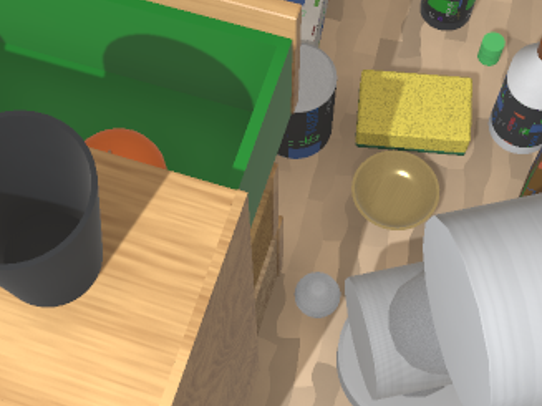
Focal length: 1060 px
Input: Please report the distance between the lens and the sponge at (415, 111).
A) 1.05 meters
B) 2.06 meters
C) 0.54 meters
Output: A)
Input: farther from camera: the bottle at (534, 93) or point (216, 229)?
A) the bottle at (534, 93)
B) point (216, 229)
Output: A)
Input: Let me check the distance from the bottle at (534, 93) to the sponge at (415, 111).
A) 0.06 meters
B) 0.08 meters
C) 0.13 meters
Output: C)
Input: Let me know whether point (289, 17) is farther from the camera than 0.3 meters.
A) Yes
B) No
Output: A)
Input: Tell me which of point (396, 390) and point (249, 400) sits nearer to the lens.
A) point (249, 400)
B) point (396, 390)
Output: B)
